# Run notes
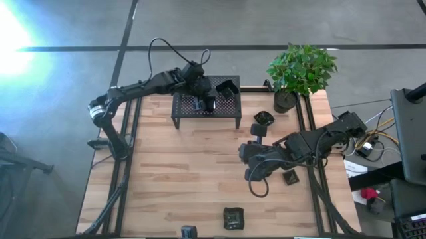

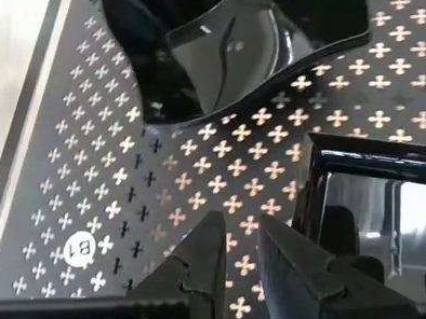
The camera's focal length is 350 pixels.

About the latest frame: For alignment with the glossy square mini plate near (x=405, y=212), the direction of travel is right.
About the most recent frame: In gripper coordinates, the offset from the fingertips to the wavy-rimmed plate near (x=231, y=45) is 0.2cm left, 5.3cm up and 7.5cm forward.
